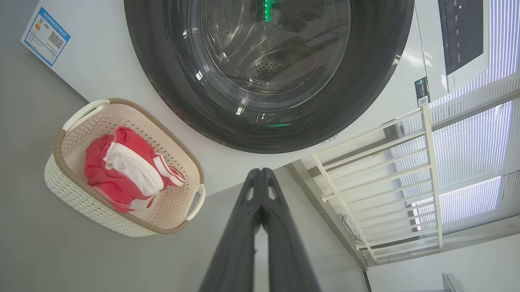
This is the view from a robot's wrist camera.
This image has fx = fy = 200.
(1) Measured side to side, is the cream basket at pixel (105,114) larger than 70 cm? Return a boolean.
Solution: false
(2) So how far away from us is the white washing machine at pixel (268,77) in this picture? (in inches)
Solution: 18.0 in
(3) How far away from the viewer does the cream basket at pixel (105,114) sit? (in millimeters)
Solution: 418 mm
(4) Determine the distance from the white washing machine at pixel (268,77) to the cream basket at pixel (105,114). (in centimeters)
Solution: 36.8 cm
